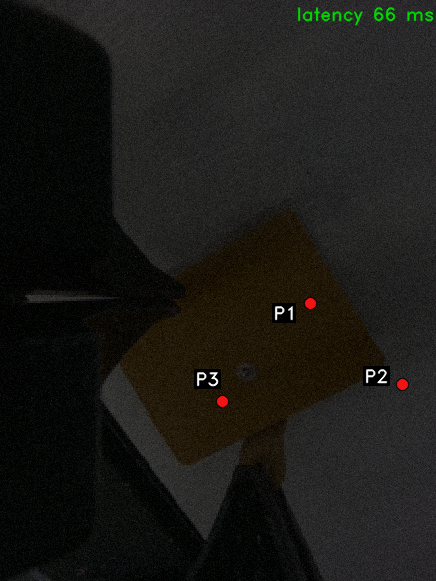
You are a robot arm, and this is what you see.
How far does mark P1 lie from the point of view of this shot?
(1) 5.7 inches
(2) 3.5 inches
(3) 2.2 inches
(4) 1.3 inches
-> 1
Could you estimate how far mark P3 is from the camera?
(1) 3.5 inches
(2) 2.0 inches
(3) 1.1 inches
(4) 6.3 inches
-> 4
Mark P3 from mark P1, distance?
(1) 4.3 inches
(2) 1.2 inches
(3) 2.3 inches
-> 3
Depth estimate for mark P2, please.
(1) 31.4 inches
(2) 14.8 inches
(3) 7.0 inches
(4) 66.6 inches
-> 3
